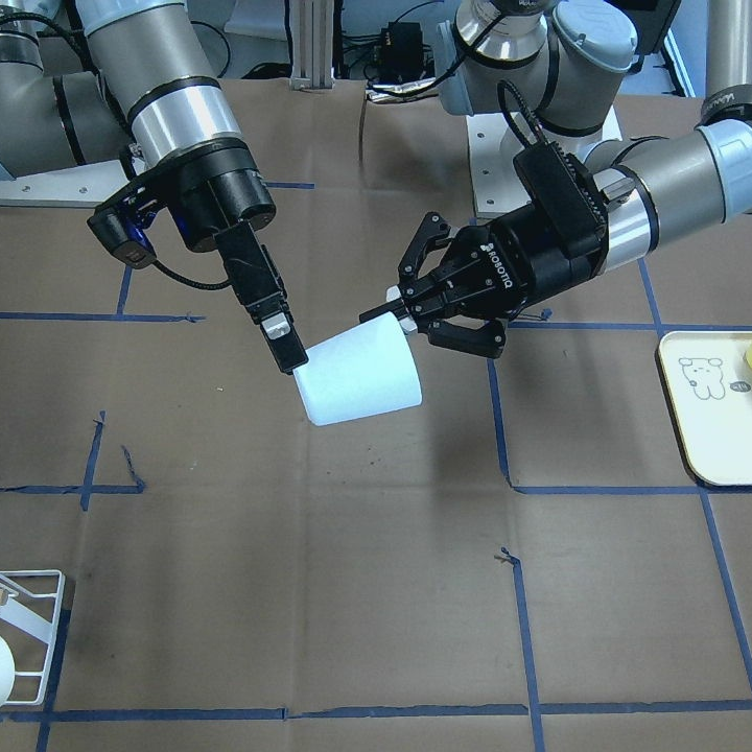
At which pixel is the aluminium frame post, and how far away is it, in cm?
(311, 20), 109.0 cm
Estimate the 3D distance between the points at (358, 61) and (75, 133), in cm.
183.2
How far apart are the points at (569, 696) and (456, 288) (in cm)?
46.4
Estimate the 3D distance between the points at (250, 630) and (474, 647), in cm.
23.9
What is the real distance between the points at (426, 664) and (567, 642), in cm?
15.4
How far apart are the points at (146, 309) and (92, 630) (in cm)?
41.1
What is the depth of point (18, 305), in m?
0.958
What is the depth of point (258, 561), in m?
0.806
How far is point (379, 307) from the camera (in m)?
0.566
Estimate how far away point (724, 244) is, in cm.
108.1
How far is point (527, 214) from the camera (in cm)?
55.3
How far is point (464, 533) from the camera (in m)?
0.835
